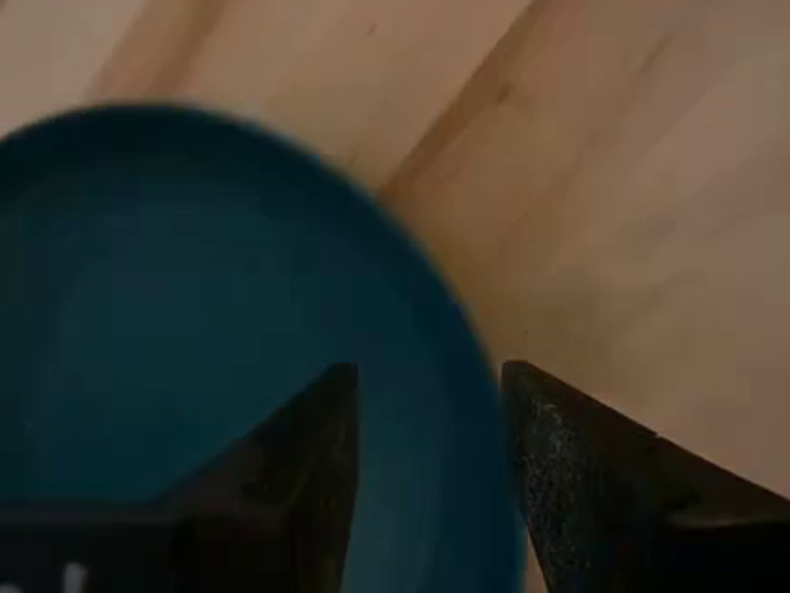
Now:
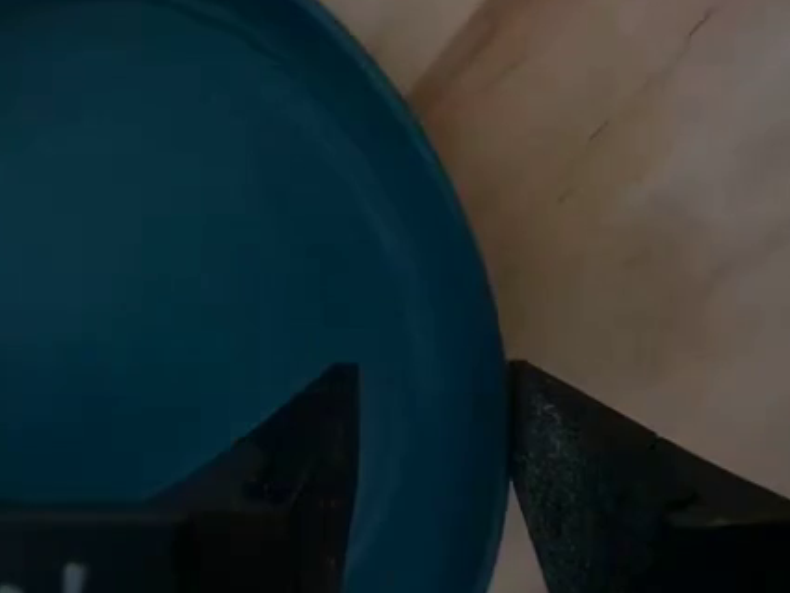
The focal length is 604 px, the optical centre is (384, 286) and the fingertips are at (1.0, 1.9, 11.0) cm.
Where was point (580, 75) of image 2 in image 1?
[507, 177]
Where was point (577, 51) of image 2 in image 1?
[504, 159]
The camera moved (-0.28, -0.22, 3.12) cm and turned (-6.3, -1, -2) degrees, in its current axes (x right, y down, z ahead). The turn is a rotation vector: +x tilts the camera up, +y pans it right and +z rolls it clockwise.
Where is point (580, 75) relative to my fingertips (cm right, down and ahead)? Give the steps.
Match in image 1: (507, 177)
Lens distortion: small
With the camera's turn undone = (507, 177) rotated by (6.3, 1, 2) degrees = (526, 111)
Parallax in x = 526 − 580 = -54 px
Pixels from centre = 526 − 384 = 142 px
Depth = (focal length × move right − pixels from centre × move ahead) / parallax = (604 × (-0.28) − 142 × 3.12) / (-54) = (-169.12 − 443.04) / (-54) = -612.16 / (-54) = 11.3 cm
Right of the camera = (x − centre x) × depth / focal length = (580 − 384) × 11.3 / 604 = 3.7 cm
Down from the camera = (y − centre y) × depth / focal length = (75 − 286) × 11.3 / 604 = -3.9 cm
Offset = (right, down, depth) − fingertips = (3.7, -3.9, 11.3) − (1.0, 1.9, 11.0) = (2.7, -5.8, 0.3) cm
Would the fingertips close on that exact spot? no
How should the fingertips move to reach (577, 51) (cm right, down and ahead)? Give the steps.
Match in image 1: (504, 159)
Lens distortion: small
With the camera's turn undone = (504, 159) rotated by (6.3, 1, 2) degrees = (524, 92)
Parallax in x = 524 − 577 = -53 px
Pixels from centre = 524 − 384 = 140 px
Depth = (focal length × move right − pixels from centre × move ahead) / parallax = (604 × (-0.28) − 140 × 3.12) / (-53) = (-169.12 − 436.8) / (-53) = -605.92 / (-53) = 11.4 cm
Right of the camera = (x − centre x) × depth / focal length = (577 − 384) × 11.4 / 604 = 3.6 cm
Down from the camera = (y − centre y) × depth / focal length = (51 − 286) × 11.4 / 604 = -4.4 cm
Offset = (right, down, depth) − fingertips = (3.6, -4.4, 11.4) − (1.0, 1.9, 11.0) = (2.6, -6.3, 0.4) cm
Would the fingertips close on that exact spot? no
